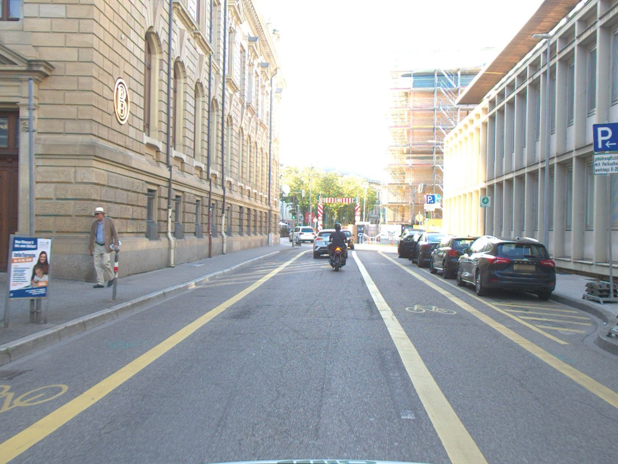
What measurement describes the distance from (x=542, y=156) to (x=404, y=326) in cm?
1832

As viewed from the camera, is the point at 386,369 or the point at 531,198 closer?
the point at 386,369

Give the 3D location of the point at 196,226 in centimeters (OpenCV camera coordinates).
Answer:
(-494, -21, 2718)

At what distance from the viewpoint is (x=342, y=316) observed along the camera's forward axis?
427 inches

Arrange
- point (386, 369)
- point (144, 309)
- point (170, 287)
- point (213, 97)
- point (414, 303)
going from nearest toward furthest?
point (386, 369) < point (144, 309) < point (414, 303) < point (170, 287) < point (213, 97)

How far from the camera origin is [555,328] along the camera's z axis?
10.7 m

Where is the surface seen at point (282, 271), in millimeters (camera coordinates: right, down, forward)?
(-938, 1346, 22224)

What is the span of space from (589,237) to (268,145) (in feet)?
113

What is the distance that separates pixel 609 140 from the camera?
45.1 ft

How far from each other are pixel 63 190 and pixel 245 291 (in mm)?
5132

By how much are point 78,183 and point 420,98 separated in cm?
6003

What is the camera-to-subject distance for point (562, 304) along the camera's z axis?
14.5 meters

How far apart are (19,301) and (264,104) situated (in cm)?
4118

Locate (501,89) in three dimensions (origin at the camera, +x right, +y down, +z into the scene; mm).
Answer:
(10046, -7060, 32720)

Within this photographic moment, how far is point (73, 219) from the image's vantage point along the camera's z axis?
15.3 meters

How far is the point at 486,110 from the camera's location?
37521mm

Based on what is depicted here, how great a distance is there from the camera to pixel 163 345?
8.12 m

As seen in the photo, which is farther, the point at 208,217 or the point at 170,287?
the point at 208,217

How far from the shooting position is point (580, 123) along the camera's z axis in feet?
72.2

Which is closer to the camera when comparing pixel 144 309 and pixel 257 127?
pixel 144 309

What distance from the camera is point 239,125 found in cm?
3846

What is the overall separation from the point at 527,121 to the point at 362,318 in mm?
20281

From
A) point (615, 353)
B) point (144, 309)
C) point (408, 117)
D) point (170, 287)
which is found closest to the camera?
point (615, 353)
